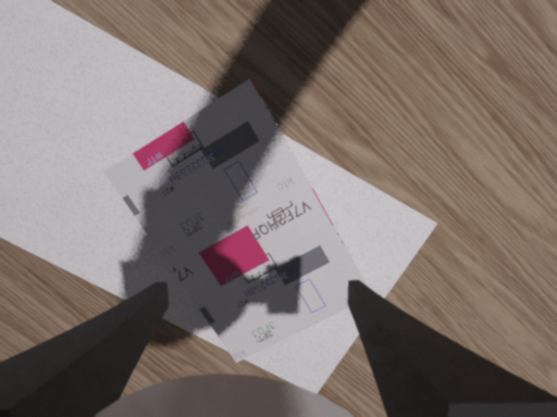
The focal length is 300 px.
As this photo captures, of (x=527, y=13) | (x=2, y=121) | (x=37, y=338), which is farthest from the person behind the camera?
(x=37, y=338)

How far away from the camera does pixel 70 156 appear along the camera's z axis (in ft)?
0.831

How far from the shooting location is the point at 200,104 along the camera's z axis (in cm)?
24.1

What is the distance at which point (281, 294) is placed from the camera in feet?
0.807

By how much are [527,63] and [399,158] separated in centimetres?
11.3

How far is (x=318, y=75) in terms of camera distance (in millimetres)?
235

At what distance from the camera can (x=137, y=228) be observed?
0.870 feet

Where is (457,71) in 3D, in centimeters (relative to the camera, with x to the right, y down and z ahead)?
(13.6, -10.5, 23.1)

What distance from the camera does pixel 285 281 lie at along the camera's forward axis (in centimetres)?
24.3

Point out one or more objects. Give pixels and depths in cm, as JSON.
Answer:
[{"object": "book", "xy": [238, 223], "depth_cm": 23.4}]

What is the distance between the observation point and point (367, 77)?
234 mm

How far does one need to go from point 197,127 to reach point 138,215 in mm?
82

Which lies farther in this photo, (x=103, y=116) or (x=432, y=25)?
(x=103, y=116)

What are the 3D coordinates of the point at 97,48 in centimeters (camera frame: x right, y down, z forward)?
(-14.0, -12.4, 23.5)

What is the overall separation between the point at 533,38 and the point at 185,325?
36.7 cm

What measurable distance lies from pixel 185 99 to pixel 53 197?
143 millimetres

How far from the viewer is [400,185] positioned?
0.824 feet

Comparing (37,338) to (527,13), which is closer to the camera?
(527,13)
